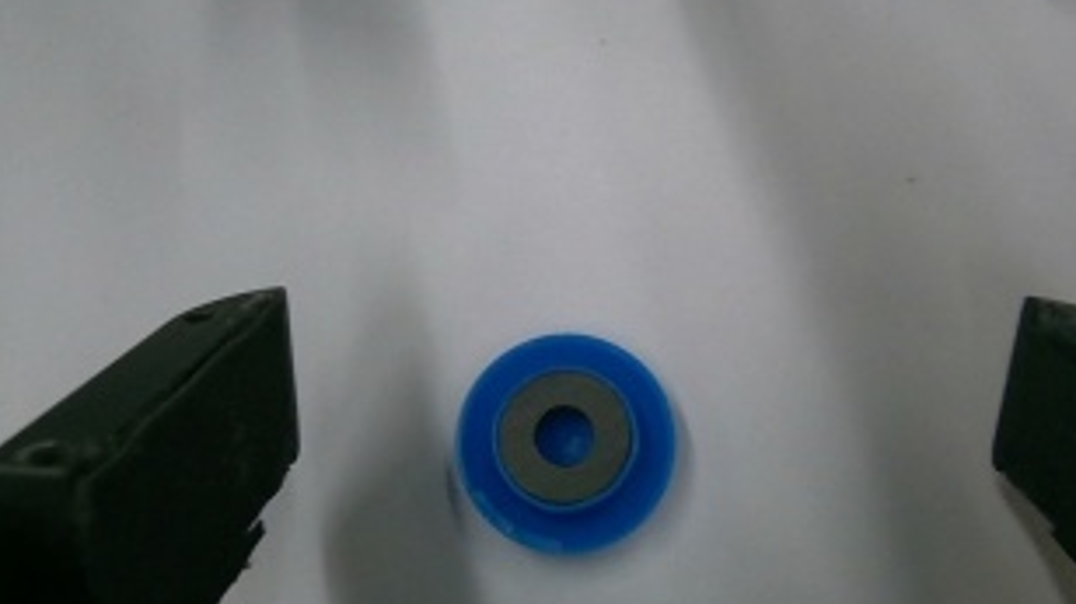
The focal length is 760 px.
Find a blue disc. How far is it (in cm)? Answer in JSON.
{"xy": [567, 462], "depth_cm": 10.0}
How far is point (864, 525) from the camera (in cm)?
10.1
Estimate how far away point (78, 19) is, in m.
0.14
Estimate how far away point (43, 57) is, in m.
0.14
